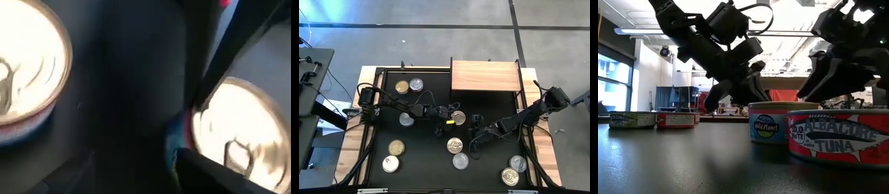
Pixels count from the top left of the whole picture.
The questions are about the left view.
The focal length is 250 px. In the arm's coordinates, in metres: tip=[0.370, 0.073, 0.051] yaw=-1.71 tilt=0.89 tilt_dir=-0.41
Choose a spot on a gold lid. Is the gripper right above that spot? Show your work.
Gold lid: pixel (245, 135)
Where the gripper would land: (101, 186)
Gap right in the picture: about 0.085 m
Gap up in the picture: about 0.030 m
Picture right, in the arm's axes = (cos(yaw), sin(yaw)) = (cos(-1.71), sin(-1.71)) = (-0.139, -0.990)
Picture up, in the arm's axes = (-sin(yaw), cos(yaw)) = (0.990, -0.139)
Move = gap right * picture right + gap up * picture up = 0.085 * (-0.139, -0.990) + 0.030 * (0.990, -0.139) = (0.018, -0.088) m
Target = tip + move = (0.370, 0.073) + (0.018, -0.088) = (0.388, -0.015) m
Distance to move = sqrt(0.018^2 + (-0.088)^2) = 0.090 m
Lined up (within 0.02 m)? 0.090 >= 0.02, so no
